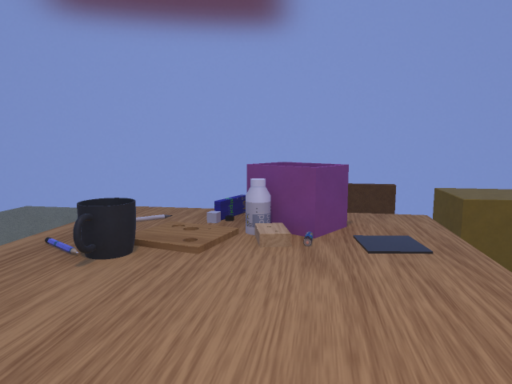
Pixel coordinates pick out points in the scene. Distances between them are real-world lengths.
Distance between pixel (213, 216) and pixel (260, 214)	15cm
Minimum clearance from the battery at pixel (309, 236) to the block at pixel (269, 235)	2cm
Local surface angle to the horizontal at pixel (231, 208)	90 deg
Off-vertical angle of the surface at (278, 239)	0 deg
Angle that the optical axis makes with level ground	8 deg
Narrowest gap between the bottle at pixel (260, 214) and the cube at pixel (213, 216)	10cm
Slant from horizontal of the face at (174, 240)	1 deg
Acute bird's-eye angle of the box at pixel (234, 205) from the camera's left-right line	62 deg
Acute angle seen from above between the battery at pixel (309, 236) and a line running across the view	78 deg
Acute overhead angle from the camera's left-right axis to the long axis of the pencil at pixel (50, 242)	41 deg
